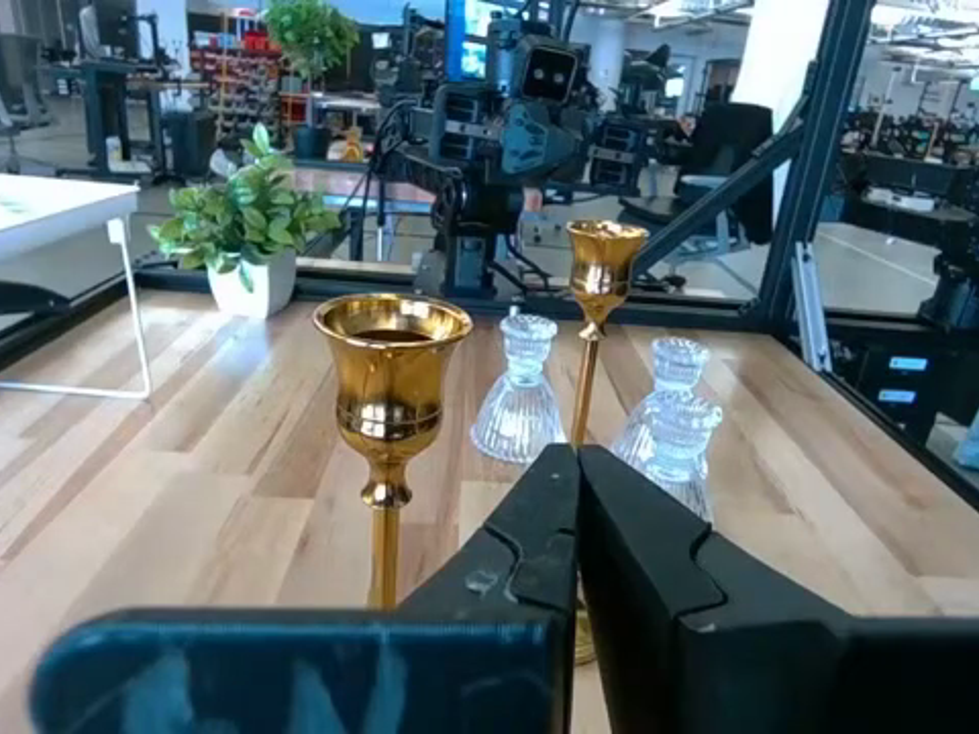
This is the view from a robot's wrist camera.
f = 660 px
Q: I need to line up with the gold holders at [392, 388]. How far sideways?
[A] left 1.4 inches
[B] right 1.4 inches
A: A
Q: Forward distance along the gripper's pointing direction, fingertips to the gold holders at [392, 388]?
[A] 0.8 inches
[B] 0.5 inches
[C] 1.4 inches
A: C
